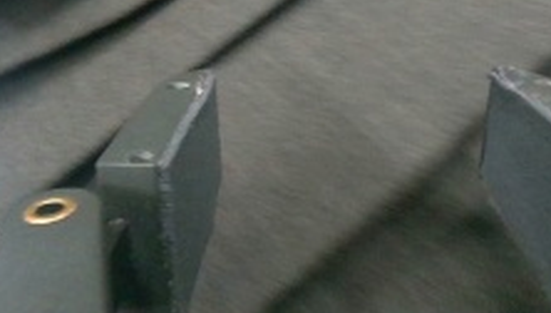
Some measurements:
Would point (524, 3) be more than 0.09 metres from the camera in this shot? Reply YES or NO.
YES

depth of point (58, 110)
approximately 0.16 metres

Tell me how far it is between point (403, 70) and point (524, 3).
approximately 0.04 metres

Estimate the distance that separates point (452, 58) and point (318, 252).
approximately 0.05 metres

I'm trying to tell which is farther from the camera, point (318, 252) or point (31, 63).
point (31, 63)

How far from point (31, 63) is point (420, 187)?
approximately 0.15 metres

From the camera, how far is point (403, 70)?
approximately 0.12 metres

